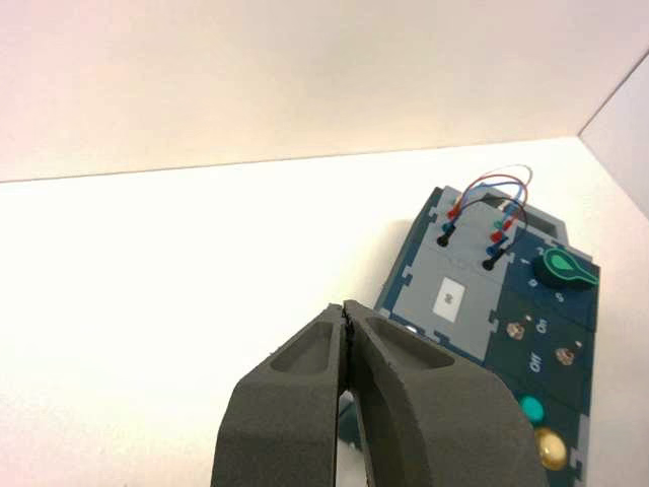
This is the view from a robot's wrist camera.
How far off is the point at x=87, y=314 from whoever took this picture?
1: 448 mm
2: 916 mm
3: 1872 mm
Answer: 1
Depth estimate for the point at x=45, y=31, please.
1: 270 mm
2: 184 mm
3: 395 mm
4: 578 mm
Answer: 3
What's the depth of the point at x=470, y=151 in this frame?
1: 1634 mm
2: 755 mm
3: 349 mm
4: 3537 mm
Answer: 2
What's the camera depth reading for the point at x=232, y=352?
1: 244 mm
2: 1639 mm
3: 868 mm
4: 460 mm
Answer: 4
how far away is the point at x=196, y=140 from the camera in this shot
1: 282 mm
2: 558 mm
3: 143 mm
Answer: 2
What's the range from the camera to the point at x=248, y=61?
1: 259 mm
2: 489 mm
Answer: 2
